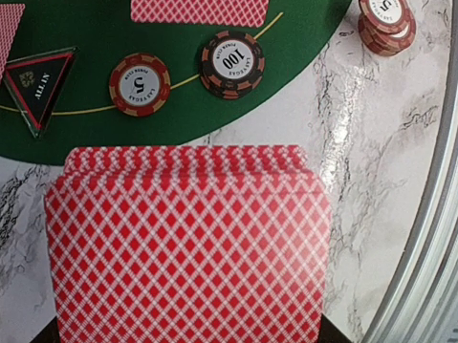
Figure out the three-component gripper-frame offset to the triangular marker located at column 41, row 84. 10.5 cm left, 4.0 cm up and 14.8 cm forward
